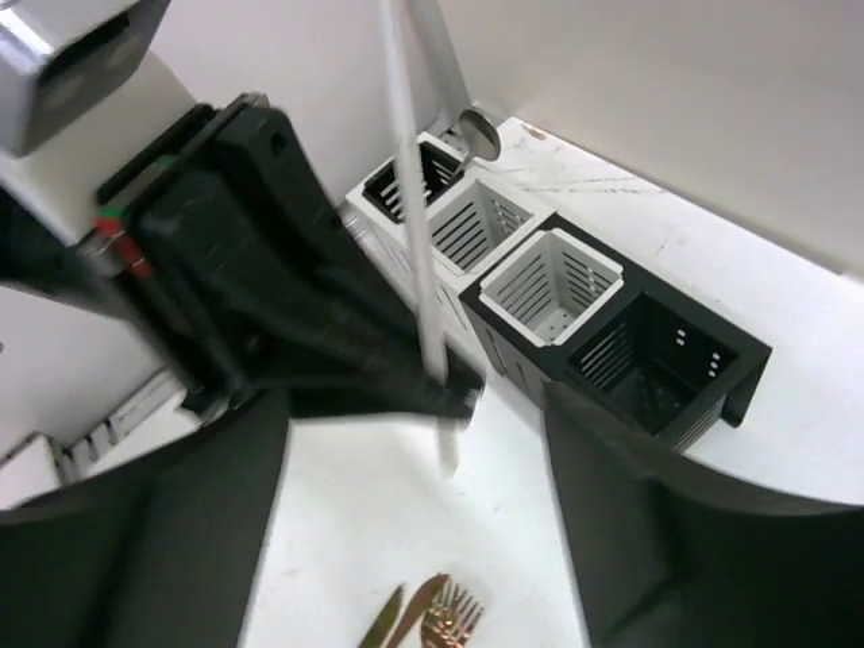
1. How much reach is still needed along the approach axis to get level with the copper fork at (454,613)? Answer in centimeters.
About 1.5 centimeters
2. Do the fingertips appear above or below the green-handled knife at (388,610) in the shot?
Above
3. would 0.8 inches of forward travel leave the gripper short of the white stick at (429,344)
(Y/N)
Y
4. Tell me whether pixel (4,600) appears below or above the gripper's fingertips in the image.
Below
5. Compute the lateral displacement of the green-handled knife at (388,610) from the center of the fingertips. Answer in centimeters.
Left 3.3 centimeters
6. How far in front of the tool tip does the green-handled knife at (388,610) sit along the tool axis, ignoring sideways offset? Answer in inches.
About 0.8 inches
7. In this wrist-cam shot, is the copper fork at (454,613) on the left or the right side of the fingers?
Right
